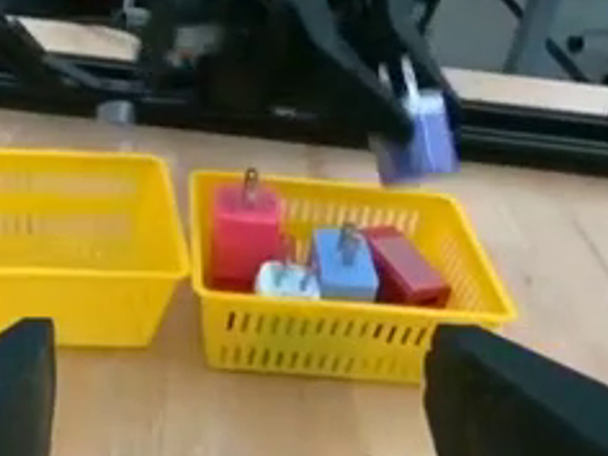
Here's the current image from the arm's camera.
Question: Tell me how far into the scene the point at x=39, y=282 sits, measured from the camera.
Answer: The camera is 36.3 centimeters from the point at x=39, y=282.

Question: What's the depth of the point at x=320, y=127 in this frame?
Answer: Roughly 62.2 centimeters from the viewpoint.

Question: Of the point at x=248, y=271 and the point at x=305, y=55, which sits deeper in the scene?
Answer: Farther: the point at x=248, y=271

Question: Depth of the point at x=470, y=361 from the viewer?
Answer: Close to 9.6 centimeters.

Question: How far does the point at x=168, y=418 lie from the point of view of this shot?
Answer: Roughly 38.2 centimeters from the viewpoint.

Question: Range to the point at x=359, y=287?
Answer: About 40.3 centimeters.

